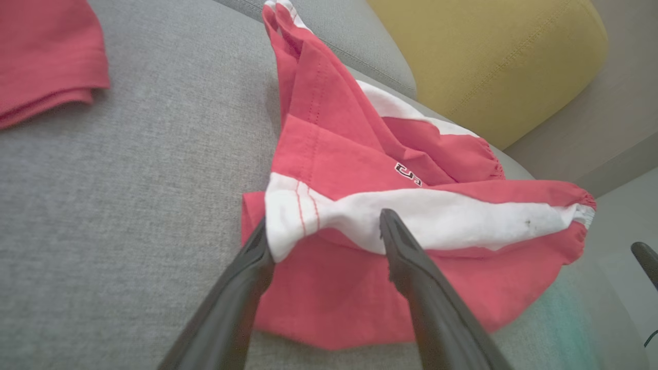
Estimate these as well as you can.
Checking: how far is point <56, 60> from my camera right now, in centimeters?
approximately 9.7 centimetres
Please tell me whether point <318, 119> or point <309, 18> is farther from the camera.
point <309, 18>
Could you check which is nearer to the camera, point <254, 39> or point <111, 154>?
point <111, 154>
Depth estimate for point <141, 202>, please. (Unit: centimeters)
approximately 10.2 centimetres
